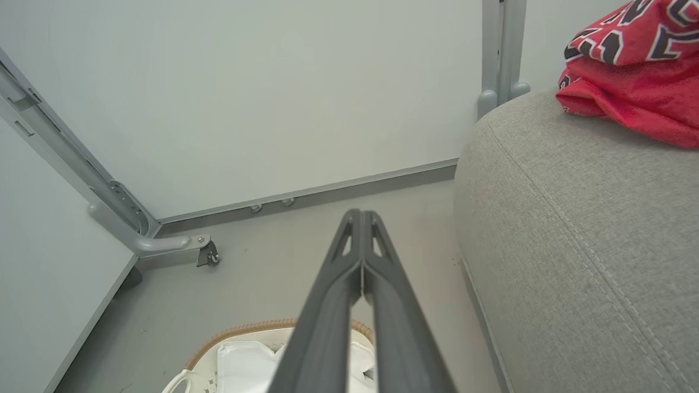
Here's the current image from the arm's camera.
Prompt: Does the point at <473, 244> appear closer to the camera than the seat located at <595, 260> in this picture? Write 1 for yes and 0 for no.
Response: 0

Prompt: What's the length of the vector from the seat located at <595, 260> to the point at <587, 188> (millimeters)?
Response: 67

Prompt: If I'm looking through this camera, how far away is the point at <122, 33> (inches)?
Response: 23.4

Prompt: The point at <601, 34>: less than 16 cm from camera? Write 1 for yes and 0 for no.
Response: 0

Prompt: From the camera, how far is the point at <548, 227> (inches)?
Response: 9.5

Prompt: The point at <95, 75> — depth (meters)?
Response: 0.648

